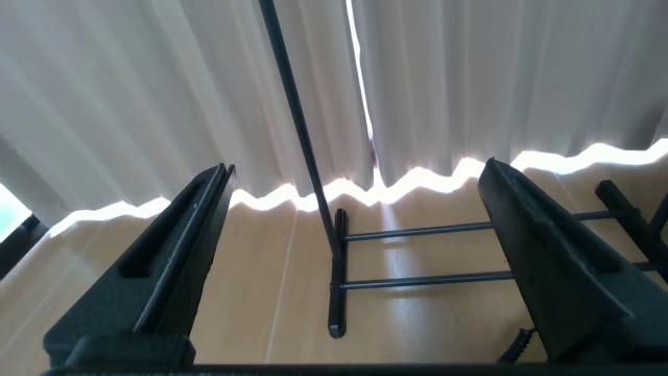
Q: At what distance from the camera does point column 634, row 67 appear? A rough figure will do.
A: Roughly 32 in
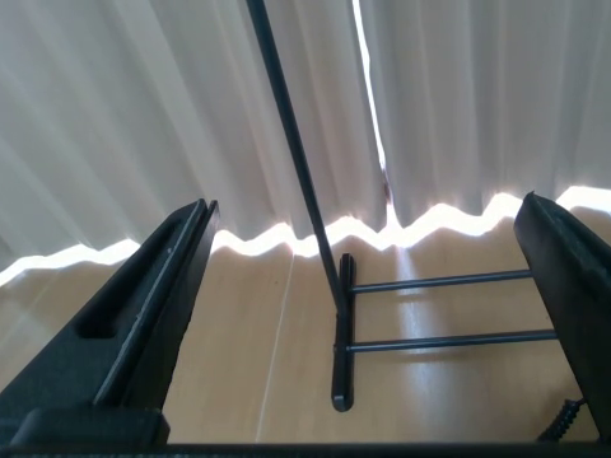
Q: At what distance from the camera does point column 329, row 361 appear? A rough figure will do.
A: Roughly 34 in
